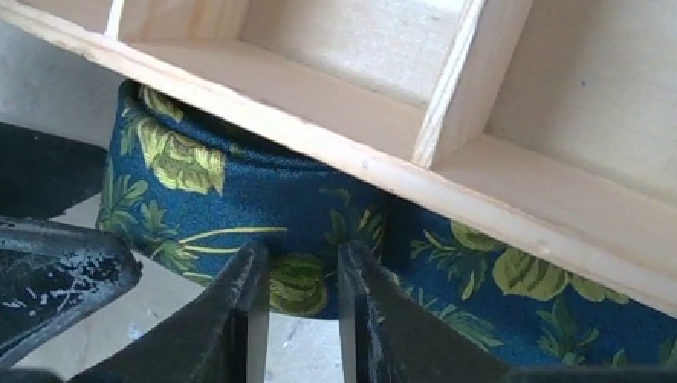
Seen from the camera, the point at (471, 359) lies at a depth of 82mm.
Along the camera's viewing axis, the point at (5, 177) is 196mm out.
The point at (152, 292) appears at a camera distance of 228mm.
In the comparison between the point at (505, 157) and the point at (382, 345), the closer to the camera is the point at (382, 345).
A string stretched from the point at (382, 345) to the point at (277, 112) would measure 61mm.
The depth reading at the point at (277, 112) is 133mm.
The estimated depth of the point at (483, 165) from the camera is 138mm.
